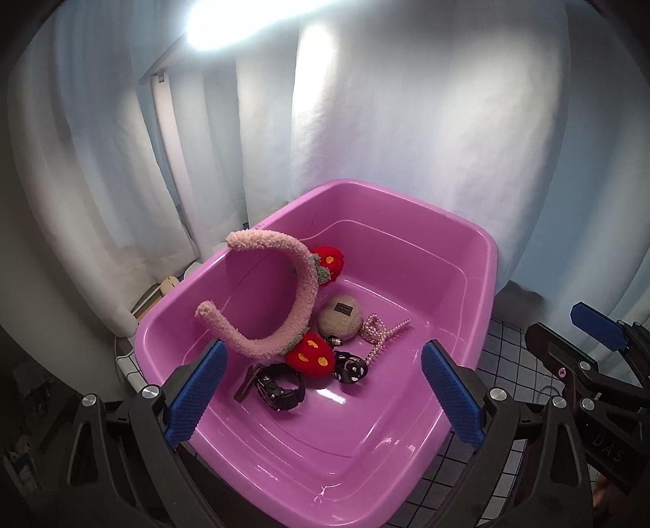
- How wide should I open the fingers to get around the small black polka-dot bow?
- Approximately 4.2 centimeters
- What's the z-distance of the beige round clip @ x=339, y=317 from the camera?
- Approximately 33.8 centimeters
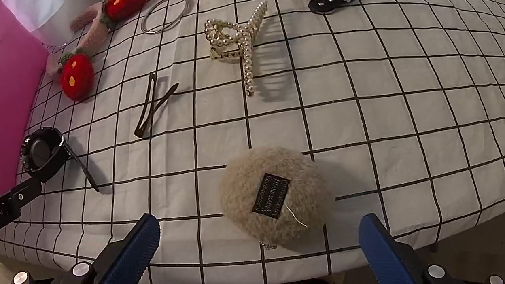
- How wide should I open the fingers to get around the beige fluffy hair clip?
- Approximately 6.4 centimeters
- What's the z-distance of the beige fluffy hair clip from the camera?
- Approximately 14.5 centimeters
